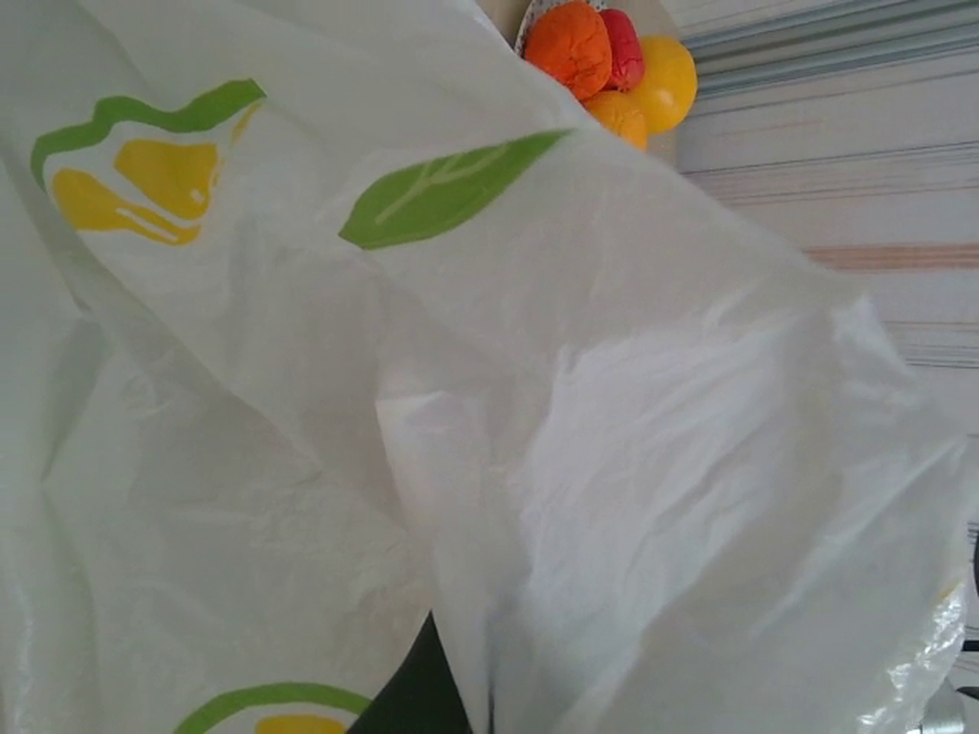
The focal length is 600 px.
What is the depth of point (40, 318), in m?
0.18
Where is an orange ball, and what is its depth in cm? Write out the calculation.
Location: (609, 107)
Edge pixels: (595, 95), (646, 136)
Apparent size = √((646 - 595)² + (136 - 95)²) = 65 px
Real size ≈ 5.1 cm
Distance from the camera = focal length · real size / apparent size = 600 · 5.1 / 65 = 47.1 cm
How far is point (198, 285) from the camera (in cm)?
20.4
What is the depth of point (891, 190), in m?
0.66
